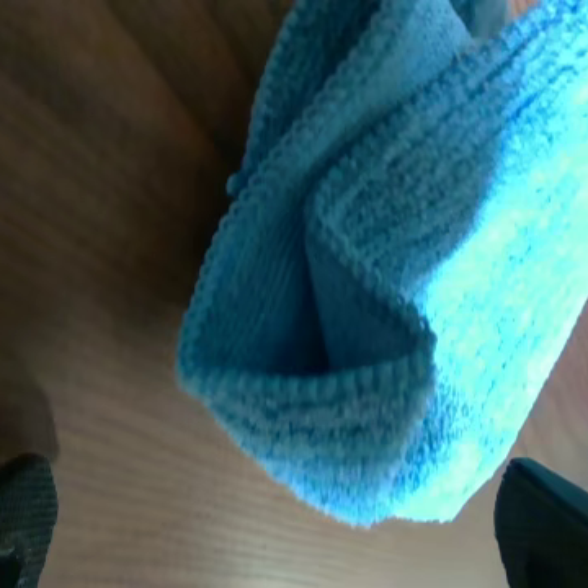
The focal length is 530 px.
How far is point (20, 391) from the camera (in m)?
0.095
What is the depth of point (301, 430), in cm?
9.2
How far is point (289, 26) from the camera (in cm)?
9.1
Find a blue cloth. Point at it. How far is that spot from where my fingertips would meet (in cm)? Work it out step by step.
Where the fingertips would meet: at (265, 482), depth: about 9.5 cm
Blue cloth: at (402, 268), depth: about 10.1 cm
Ahead = object depth - fingertip depth = 10.1 - 9.5 = 0.6 cm
Right of the fingertips: about 2.6 cm
Down from the fingertips: about -3.9 cm
Straight-line distance = sqrt(ahead^2 + right^2 + down^2) = sqrt(0.6^2 + 2.6^2 + (-3.9)^2) = 4.7 cm
